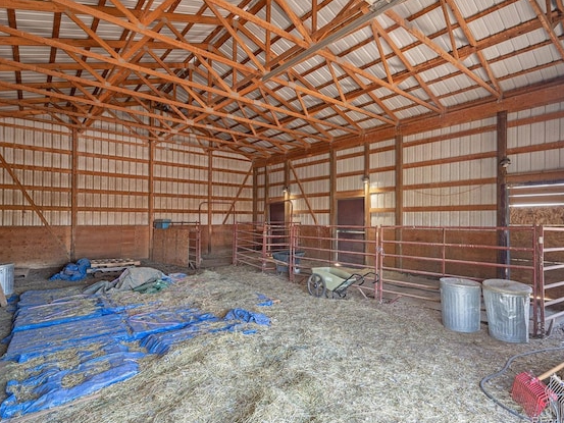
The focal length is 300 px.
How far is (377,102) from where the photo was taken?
788 cm

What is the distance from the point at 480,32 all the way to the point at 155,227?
10690mm

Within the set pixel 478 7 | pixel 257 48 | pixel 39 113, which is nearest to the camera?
pixel 478 7

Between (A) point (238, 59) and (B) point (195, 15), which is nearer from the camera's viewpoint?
(B) point (195, 15)

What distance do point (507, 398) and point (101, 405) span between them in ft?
11.1

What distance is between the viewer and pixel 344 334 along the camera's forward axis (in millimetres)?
3950

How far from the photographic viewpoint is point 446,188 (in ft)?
26.1

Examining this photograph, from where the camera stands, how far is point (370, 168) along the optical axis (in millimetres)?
9719

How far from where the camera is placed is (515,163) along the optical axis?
22.2 feet

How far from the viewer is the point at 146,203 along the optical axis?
11.5m

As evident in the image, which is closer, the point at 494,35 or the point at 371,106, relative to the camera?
the point at 494,35

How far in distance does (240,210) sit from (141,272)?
26.1 feet

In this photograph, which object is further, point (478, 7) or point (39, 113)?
point (39, 113)

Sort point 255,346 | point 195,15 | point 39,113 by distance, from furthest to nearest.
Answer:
point 39,113
point 195,15
point 255,346

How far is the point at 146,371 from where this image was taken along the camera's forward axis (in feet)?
9.47

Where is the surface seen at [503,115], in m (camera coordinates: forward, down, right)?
(6.91, -2.14, 4.92)

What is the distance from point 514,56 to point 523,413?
6.25 m

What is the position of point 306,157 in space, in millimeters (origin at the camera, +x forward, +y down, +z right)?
(12047, -2154, 959)

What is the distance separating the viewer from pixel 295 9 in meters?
6.04

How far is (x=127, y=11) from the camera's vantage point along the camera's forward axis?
425cm

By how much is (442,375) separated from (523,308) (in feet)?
5.45

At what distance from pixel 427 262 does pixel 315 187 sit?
489cm

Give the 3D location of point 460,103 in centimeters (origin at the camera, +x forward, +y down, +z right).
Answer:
(758, -266, 438)
